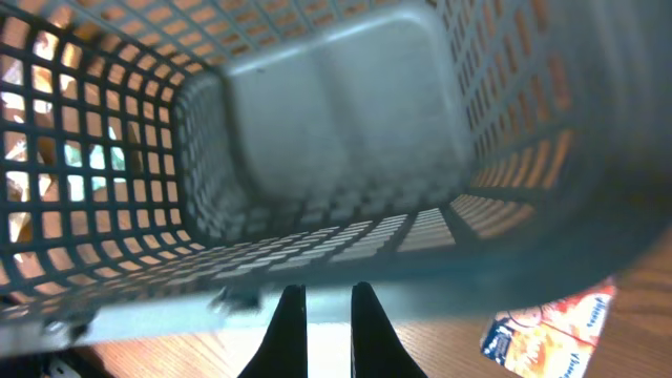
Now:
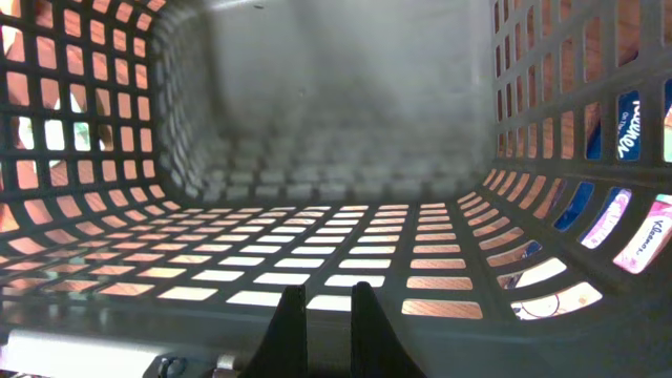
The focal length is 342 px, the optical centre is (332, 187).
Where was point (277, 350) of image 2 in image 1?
on the gripper
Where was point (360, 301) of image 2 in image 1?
on the gripper
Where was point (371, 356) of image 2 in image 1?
on the gripper
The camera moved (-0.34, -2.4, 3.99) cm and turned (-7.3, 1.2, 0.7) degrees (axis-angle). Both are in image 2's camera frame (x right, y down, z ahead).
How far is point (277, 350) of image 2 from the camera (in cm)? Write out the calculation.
In image 1: it moves with the camera, so can't triangulate
Depth ≈ 6.2 cm
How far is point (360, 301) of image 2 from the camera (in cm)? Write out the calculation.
In image 1: it moves with the camera, so can't triangulate
Depth ≈ 7.6 cm
